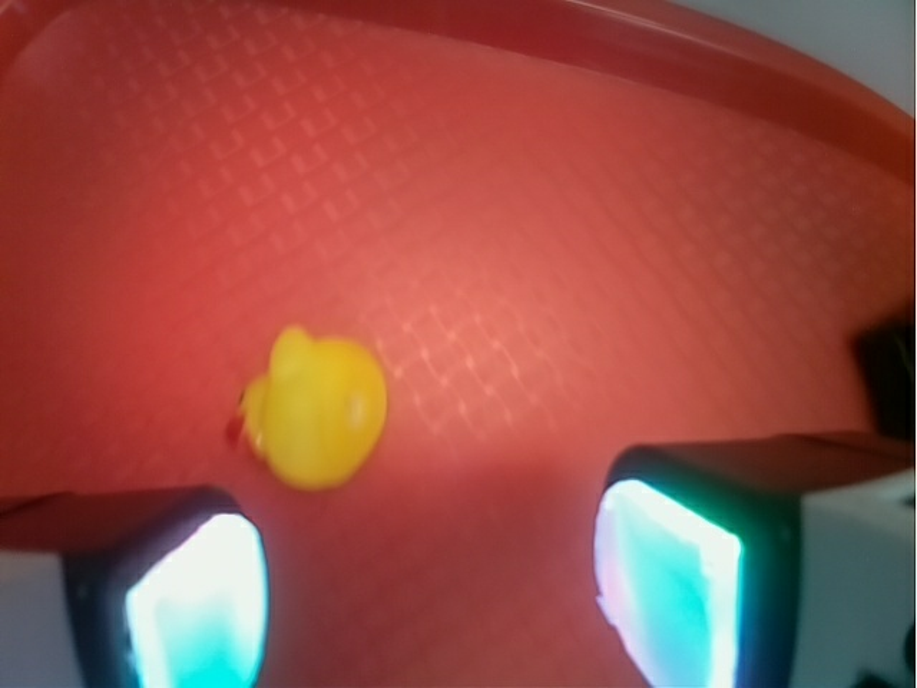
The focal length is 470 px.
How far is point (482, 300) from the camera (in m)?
0.123
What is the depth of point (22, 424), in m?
0.108
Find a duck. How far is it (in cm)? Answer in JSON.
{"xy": [318, 412], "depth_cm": 9.4}
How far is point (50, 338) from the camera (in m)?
0.112
